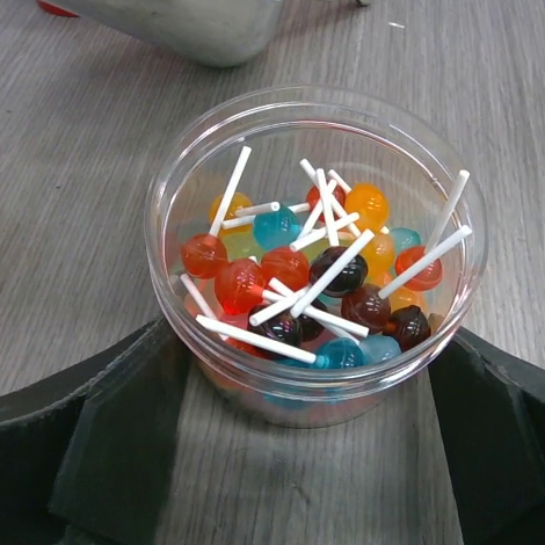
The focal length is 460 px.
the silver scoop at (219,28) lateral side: Left
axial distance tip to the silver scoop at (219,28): 0.113 meters
